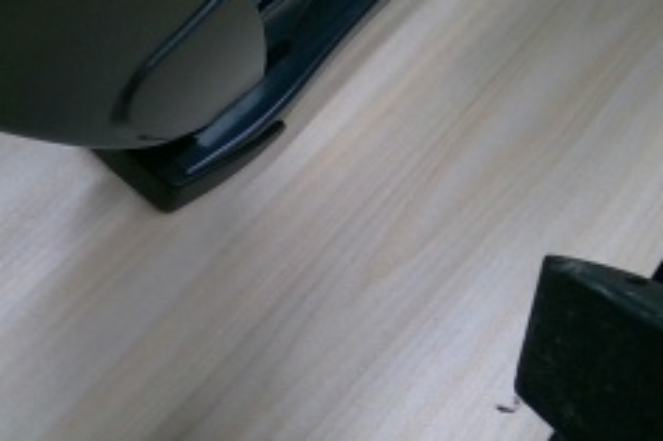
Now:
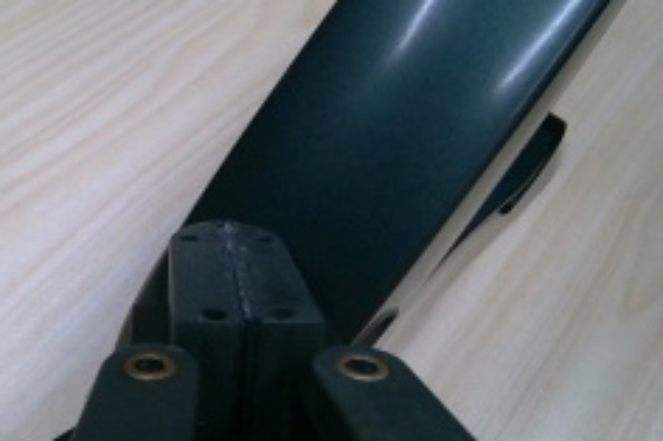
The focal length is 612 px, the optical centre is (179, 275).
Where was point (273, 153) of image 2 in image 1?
out of view
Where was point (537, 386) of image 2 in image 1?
[500, 81]
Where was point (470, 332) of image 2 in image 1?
[442, 36]
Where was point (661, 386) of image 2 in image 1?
[614, 83]
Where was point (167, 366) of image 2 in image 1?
on the gripper
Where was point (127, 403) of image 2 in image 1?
on the gripper
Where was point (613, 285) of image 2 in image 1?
out of view
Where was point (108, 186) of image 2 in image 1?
out of view
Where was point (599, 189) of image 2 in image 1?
out of view
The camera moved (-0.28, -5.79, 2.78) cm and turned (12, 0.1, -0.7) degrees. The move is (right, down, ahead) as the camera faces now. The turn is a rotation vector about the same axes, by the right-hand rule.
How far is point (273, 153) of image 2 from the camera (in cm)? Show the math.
In image 1: out of view, so can't triangulate
Estimated depth ≈ 11.8 cm
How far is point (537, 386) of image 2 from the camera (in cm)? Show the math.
In image 1: (500, 81)
Lens distortion: small
Corrected for the turn = (500, 81) rotated by (-12, -0.1, 0.7) degrees = (487, 219)
Shift in y = 219 - 386 = -167 px
Pixels from centre = 219 - 275 = -56 px
Depth = (focal length * move down - pixels from centre * move ahead) / shift = (612 * (-5.79) - (-56) * 2.78) / (-167) = (-3543.48 - (-155.68)) / (-167) = -3387.8 / (-167) = 20.3 cm
